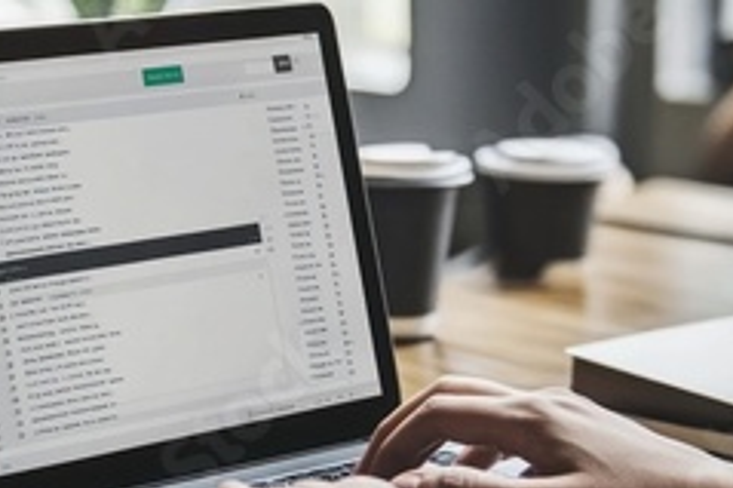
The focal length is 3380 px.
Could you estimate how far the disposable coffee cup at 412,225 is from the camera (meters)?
Maybe 1.936 meters.
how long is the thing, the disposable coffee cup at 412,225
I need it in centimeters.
That's around 11.0 centimeters.
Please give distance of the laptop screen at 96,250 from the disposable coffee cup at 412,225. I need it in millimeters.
Close to 396 millimeters.
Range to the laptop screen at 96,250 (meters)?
It's roughly 1.580 meters from the lens.
